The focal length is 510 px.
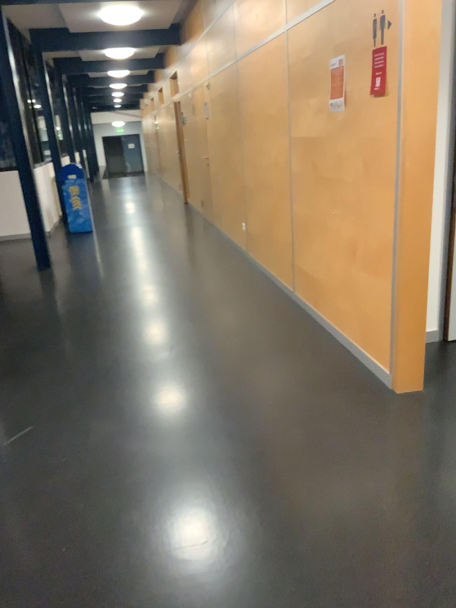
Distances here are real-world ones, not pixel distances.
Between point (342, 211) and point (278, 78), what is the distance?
56.8 inches

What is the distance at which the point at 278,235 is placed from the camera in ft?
14.5

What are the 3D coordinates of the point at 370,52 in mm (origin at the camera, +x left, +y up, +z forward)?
(-702, 1199, 2484)

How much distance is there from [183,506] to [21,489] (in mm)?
732

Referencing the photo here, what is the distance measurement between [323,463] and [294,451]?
149 mm

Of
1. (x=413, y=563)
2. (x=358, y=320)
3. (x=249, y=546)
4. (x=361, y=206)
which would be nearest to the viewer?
(x=413, y=563)

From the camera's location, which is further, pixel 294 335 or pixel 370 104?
pixel 294 335

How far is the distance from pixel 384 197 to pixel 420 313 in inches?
24.3

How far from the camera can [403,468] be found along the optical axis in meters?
2.16

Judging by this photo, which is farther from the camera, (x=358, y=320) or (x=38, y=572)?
(x=358, y=320)

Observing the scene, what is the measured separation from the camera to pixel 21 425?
2697mm

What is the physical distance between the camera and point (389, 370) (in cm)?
278

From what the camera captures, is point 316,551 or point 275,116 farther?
point 275,116

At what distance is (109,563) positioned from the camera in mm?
1776

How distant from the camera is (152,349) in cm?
357

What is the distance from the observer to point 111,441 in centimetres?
249

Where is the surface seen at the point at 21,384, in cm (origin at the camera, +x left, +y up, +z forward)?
(128, -54, 316)

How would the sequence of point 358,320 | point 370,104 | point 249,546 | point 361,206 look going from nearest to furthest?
point 249,546 < point 370,104 < point 361,206 < point 358,320

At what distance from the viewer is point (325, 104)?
10.1 feet

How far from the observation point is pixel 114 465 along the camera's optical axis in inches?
90.9

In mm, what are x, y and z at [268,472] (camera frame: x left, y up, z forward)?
(-178, -753, 2182)

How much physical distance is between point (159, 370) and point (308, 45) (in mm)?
2272

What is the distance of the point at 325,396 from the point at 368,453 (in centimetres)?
53
